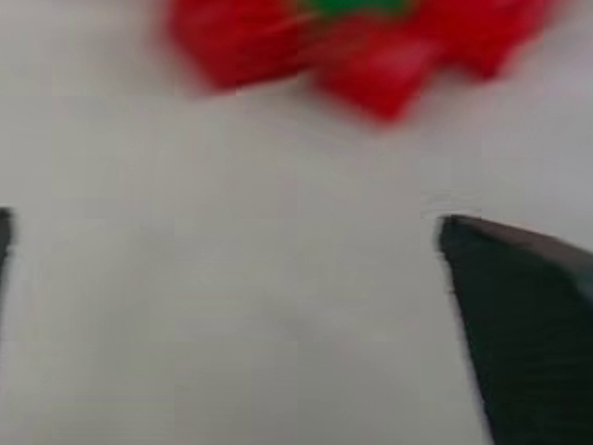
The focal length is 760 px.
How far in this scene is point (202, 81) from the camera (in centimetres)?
19.7

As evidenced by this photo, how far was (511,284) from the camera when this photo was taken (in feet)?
0.292

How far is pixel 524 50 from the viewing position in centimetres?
23.9

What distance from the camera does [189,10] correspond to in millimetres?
208

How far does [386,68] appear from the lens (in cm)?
20.0

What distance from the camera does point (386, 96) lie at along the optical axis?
19.8cm

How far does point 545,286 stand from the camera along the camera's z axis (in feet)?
0.269

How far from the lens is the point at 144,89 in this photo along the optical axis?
190 millimetres
